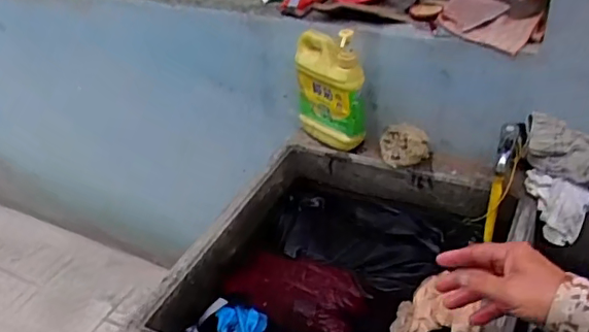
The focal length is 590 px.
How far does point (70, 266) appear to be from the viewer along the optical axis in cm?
205.6

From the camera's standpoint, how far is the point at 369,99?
112.5cm

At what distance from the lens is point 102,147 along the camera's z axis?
1.790 meters

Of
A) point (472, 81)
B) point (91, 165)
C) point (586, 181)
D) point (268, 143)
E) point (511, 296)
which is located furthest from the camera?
point (91, 165)

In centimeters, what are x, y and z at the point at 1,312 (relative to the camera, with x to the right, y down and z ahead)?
(-93.0, 46.6, 188.0)

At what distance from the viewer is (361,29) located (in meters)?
1.110

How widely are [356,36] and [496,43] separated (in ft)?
0.796

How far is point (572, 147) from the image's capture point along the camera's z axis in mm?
957

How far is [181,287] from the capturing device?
973mm

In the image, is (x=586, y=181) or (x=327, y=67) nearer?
(x=586, y=181)

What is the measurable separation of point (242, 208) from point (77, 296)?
104.6cm

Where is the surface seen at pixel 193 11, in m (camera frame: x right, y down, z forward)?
(-0.229, -0.348, 1.340)

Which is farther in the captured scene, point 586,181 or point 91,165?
point 91,165

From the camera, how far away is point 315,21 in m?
1.180

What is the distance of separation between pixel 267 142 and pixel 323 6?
1.439 feet

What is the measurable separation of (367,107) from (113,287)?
1.266 m

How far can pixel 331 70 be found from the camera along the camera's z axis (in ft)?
3.617

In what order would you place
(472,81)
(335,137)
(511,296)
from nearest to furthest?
(511,296) → (472,81) → (335,137)

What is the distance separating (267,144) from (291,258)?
1.723 ft

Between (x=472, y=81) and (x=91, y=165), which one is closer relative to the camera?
(x=472, y=81)

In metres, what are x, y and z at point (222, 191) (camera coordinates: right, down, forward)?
(-0.212, 0.075, 1.754)

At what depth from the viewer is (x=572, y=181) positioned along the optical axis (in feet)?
3.125

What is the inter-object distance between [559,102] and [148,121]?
42.35 inches
